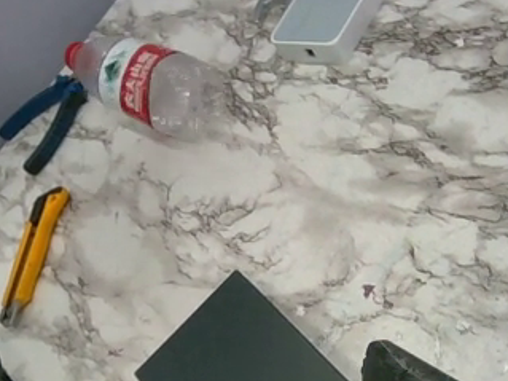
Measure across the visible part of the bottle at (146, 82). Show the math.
True size ≈ 6.4 cm
Edge pixels: (131, 116), (162, 48)
Size in the image = √((162 - 131)² + (116 - 48)²) = 75 px
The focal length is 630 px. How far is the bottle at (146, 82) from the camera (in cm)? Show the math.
Depth = focal length × true size / size in the image = 630 × 6.4 / 75 = 53.8 cm
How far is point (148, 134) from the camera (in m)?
0.586
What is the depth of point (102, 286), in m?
0.522
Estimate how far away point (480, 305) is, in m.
0.342
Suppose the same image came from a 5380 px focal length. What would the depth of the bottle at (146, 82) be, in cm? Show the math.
Depth = focal length × true size / size in the image = 5380 × 6.4 / 75 = 459.1 cm
